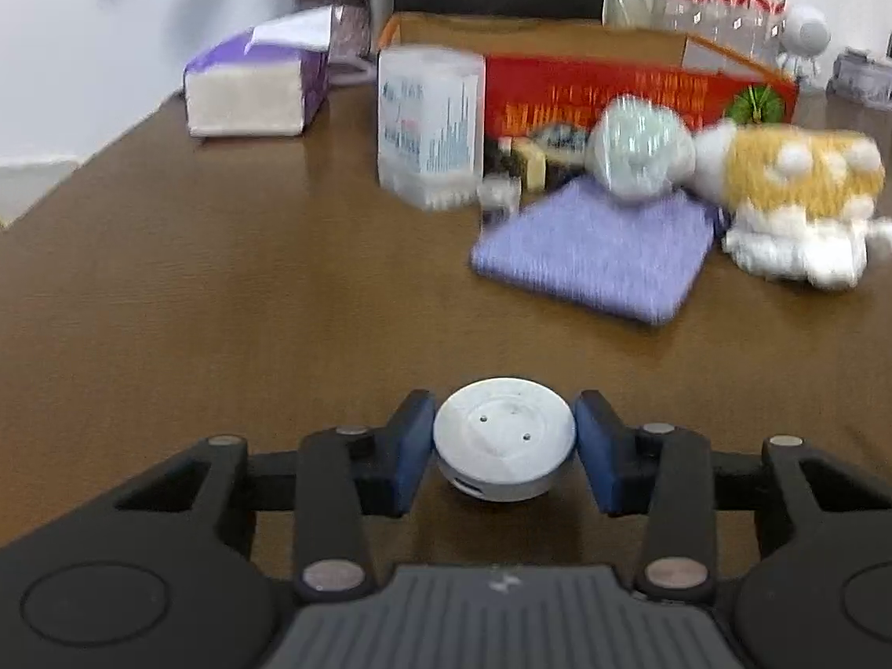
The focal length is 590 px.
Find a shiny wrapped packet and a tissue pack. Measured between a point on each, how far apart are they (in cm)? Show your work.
Shiny wrapped packet: pixel (637, 154), depth ~ 30.5 cm
Tissue pack: pixel (256, 87), depth ~ 41.2 cm
Gap across the image ~ 27.5 cm
Depth gap = 41.2 - 30.5 = 10.7 cm
Distance = sqrt(gap across the image**2 + depth gap**2) = sqrt(27.5**2 + 10.7**2) = 29.5 cm
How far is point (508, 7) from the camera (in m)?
0.669
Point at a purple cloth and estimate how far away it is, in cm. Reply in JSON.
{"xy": [594, 256], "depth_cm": 26.8}
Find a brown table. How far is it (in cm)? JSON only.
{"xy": [198, 322], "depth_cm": 22.6}
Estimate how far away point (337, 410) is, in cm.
19.2
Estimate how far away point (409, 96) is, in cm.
30.6
